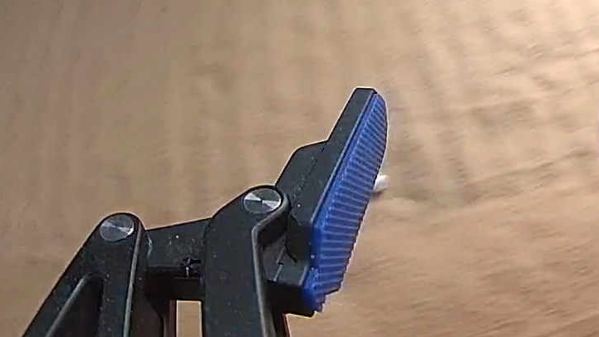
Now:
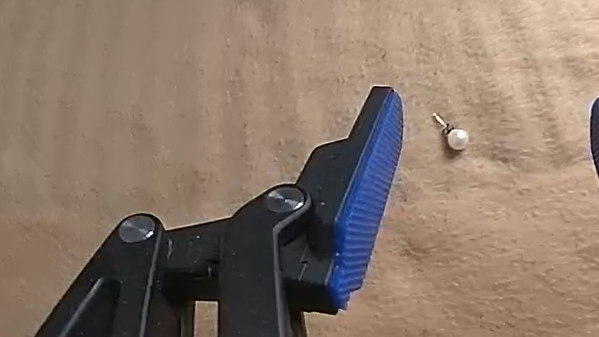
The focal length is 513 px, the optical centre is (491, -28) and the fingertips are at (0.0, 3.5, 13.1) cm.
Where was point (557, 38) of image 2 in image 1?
[466, 92]
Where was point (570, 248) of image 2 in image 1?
[477, 274]
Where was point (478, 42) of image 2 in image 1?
[397, 99]
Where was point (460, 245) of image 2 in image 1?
[382, 270]
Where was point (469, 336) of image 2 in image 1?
out of view
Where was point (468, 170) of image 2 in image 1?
[388, 208]
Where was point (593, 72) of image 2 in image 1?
[499, 120]
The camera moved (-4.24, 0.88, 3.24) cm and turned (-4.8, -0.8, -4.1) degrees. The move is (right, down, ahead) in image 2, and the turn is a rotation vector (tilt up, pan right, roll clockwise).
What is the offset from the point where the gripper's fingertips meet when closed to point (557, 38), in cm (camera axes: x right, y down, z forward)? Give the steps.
In image 1: (466, 92)
Lens distortion: small
Corrected for the turn = (466, 92) rotated by (4.8, 0.8, 4.1) degrees = (467, 46)
Disparity in x = 467 - 557 = -90 px
Pixels from centre = 467 - 491 = -24 px
Depth = (focal length * move right - pixels from centre * move ahead) / disparity = (513 * (-4.24) - (-24) * 3.24) / (-90) = (-2175.12 - (-77.76)) / (-90) = -2097.36 / (-90) = 23.3 cm
Right of the camera = (x - centre x) * depth / focal length = (557 - 491) * 23.3 / 513 = 3.0 cm
Down from the camera = (y - centre y) * depth / focal length = (38 - (-28)) * 23.3 / 513 = 3.0 cm
From the fingertips = (right, down, depth) - fingertips = (3.0, 3.0, 23.3) - (0.0, 3.5, 13.1) = (3.0, -0.5, 10.2) cm
Between the fingers? no
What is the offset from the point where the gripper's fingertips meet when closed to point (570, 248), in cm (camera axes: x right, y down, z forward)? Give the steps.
In image 1: (477, 274)
Lens distortion: too large to triangulate
Depth ≈ 17.5 cm
Right of the camera ≈ 3.0 cm
Down from the camera ≈ 10.6 cm
From the fingertips = (right, down, depth) - fingertips = (3.0, 10.6, 17.5) - (0.0, 3.5, 13.1) = (3.0, 7.1, 4.4) cm
Between the fingers? no
